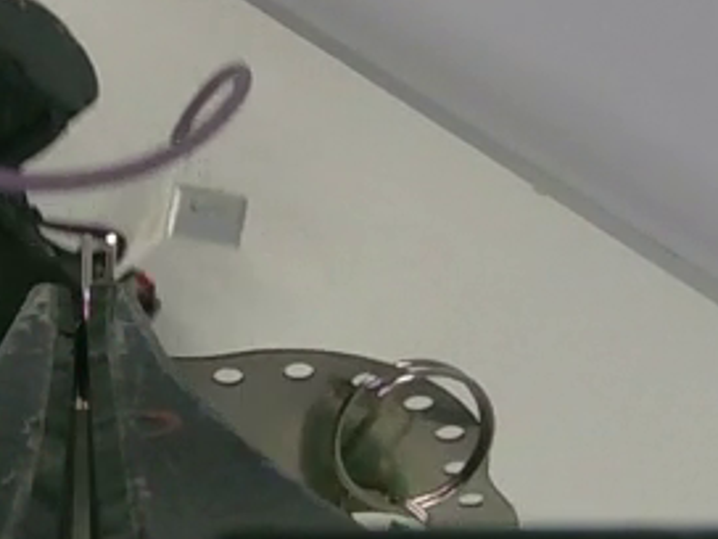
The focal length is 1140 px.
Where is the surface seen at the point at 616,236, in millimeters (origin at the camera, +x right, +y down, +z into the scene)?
(155, -23, 770)

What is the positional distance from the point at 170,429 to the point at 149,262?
59.0cm

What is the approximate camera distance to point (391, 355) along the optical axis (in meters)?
0.679

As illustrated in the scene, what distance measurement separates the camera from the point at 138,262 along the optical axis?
66.2 centimetres

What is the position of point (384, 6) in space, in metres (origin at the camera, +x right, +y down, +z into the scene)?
(0.015, -0.176, 0.775)

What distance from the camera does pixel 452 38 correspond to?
2.486 feet

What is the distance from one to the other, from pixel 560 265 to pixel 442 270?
0.253ft

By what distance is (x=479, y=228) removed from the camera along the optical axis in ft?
2.473

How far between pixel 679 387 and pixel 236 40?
1.185 ft

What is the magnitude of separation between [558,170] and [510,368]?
0.149 metres

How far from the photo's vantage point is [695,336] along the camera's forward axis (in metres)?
0.742

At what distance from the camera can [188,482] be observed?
83 mm

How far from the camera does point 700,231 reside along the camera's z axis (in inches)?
29.19

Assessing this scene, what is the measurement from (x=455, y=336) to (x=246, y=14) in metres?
0.292

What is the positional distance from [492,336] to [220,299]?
16.0cm

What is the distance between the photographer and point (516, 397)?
683 mm

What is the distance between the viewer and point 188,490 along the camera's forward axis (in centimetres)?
8.2

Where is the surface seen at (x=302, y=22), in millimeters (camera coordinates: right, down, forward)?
(-42, -178, 823)
